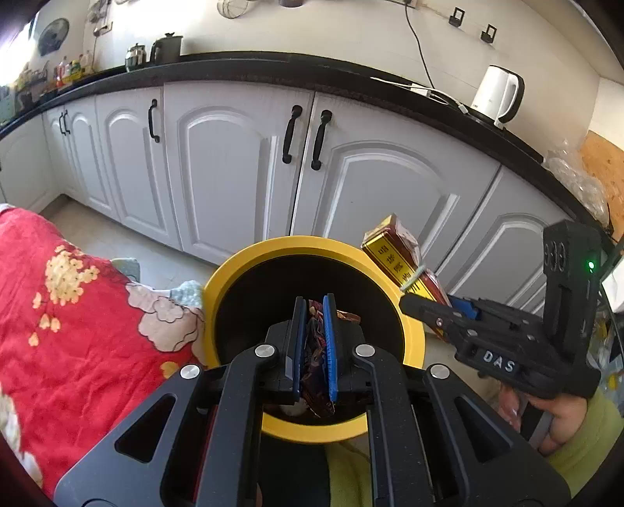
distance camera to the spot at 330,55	72 cm.
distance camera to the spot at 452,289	59 cm.
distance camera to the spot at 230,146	49 cm.
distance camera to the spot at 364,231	55 cm.
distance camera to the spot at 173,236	77 cm.
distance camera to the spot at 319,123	41 cm.
